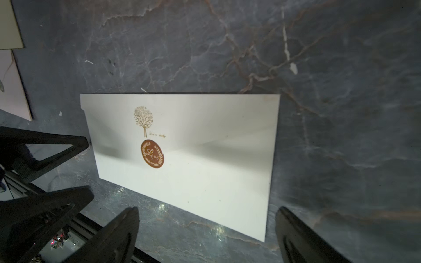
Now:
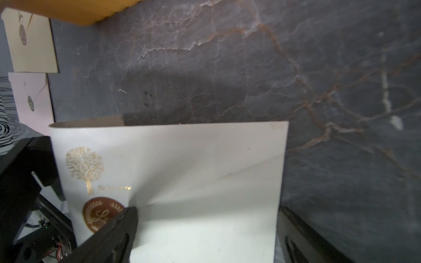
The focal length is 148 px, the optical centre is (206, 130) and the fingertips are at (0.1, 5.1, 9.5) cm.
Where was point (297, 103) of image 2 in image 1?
[228, 59]
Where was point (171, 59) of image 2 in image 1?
[128, 26]
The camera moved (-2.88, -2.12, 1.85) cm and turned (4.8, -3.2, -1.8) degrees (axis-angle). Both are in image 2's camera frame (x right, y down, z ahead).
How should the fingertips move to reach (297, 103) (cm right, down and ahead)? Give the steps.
Same point in image 1: (228, 59)
Lens distortion: small
With the camera's turn undone = (228, 59) rotated by (-4.8, 3.2, 1.8) degrees = (238, 74)
Shift in x = 238 - 297 = -59 px
Pixels from centre = 238 - 206 = 32 px
Depth = (focal length × move right - pixels from centre × move ahead) / shift = (148 × (-2.88) - 32 × 1.85) / (-59) = (-426.24 - 59.2) / (-59) = -485.44 / (-59) = 8.2 cm
Right of the camera = (x - centre x) × depth / focal length = (297 - 206) × 8.2 / 148 = 5.0 cm
Down from the camera = (y - centre y) × depth / focal length = (103 - 130) × 8.2 / 148 = -1.5 cm
Offset = (right, down, depth) - fingertips = (5.0, -1.5, 8.2) - (0.1, 5.1, 9.5) = (4.9, -6.6, -1.3) cm
Between the fingers? no
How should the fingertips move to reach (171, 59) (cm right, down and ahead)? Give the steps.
Same point in image 1: (128, 26)
Lens distortion: small
With the camera's turn undone = (128, 26) rotated by (-4.8, 3.2, 1.8) degrees = (145, 44)
Shift in x = 145 - 171 = -26 px
Pixels from centre = 145 - 206 = -61 px
Depth = (focal length × move right - pixels from centre × move ahead) / shift = (148 × (-2.88) - (-61) × 1.85) / (-26) = (-426.24 - (-112.85)) / (-26) = -313.39 / (-26) = 12.1 cm
Right of the camera ≈ -2.9 cm
Down from the camera ≈ -5.4 cm
Offset = (right, down, depth) - fingertips = (-2.9, -5.4, 12.1) - (0.1, 5.1, 9.5) = (-3.0, -10.5, 2.6) cm
Between the fingers? no
